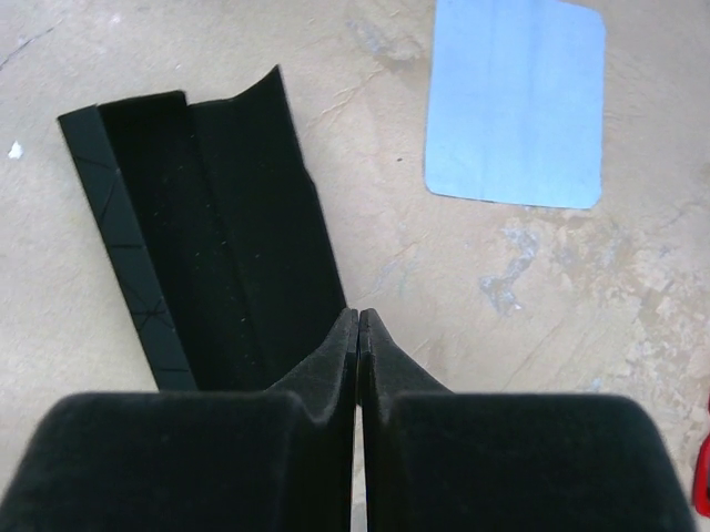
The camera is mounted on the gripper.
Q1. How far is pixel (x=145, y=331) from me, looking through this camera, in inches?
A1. 7.5 in

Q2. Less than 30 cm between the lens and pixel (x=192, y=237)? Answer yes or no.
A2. yes

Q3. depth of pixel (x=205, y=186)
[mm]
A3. 220 mm

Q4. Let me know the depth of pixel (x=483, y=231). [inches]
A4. 10.9 in

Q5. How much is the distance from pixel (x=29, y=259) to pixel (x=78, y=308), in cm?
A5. 3.0 cm

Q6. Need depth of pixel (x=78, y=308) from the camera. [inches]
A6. 8.1 in

